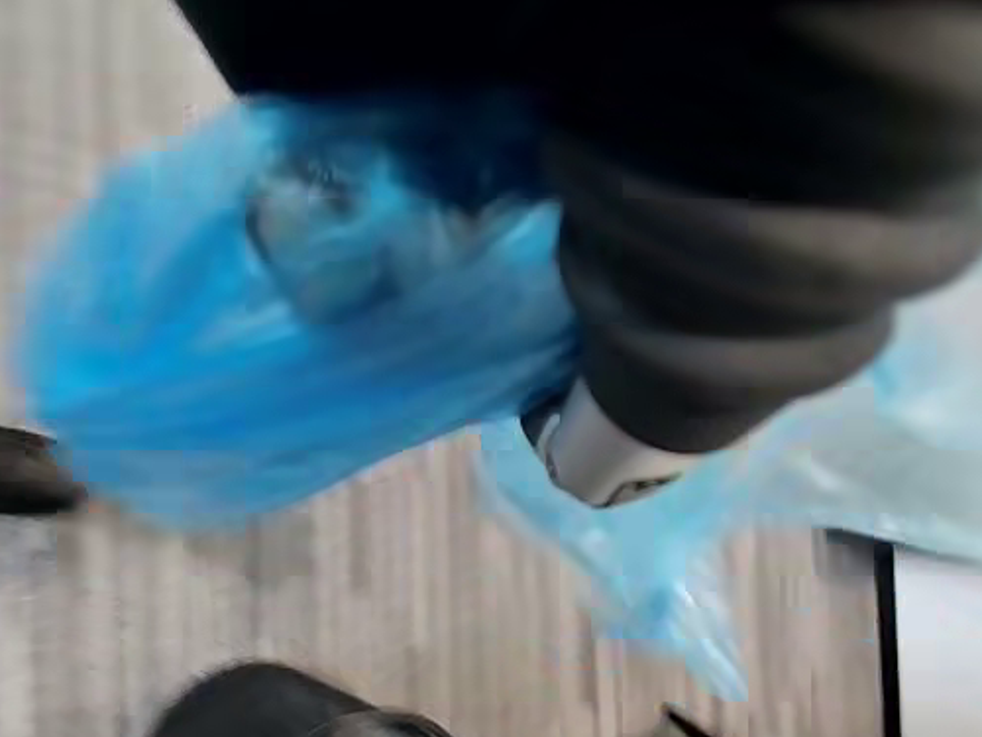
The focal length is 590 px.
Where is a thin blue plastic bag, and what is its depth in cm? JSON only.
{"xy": [303, 291], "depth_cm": 8.9}
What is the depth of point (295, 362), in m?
0.096
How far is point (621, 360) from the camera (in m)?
0.068
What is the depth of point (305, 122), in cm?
6.9
